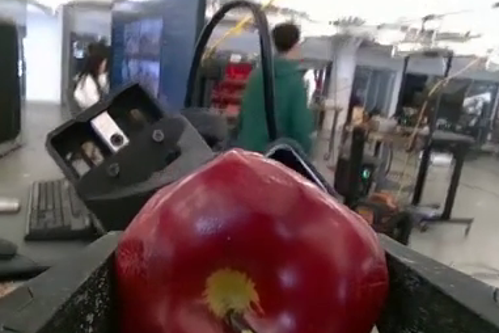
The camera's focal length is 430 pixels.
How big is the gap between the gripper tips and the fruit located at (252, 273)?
2.6 centimetres
